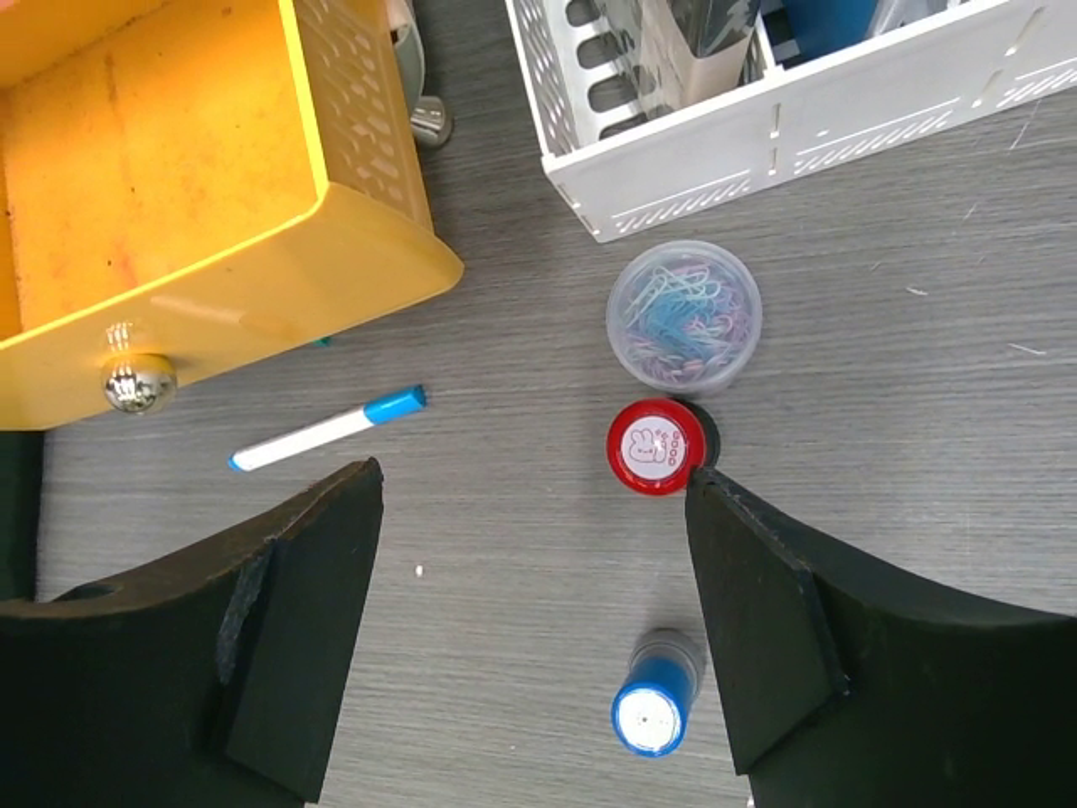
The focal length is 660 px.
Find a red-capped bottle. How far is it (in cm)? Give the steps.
Location: (652, 446)
Endpoints: (606, 451), (707, 442)
Size in pixels = √((707 - 606)² + (451 - 442)²) = 101 px
True size ≈ 3.6 cm
Distance from the camera = focal length · true size / size in pixels = 660 · 3.6 / 101 = 23.5 cm
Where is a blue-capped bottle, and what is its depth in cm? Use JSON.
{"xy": [652, 716], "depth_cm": 23.8}
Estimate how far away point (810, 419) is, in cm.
28.8
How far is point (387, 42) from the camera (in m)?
0.241
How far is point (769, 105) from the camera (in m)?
0.226
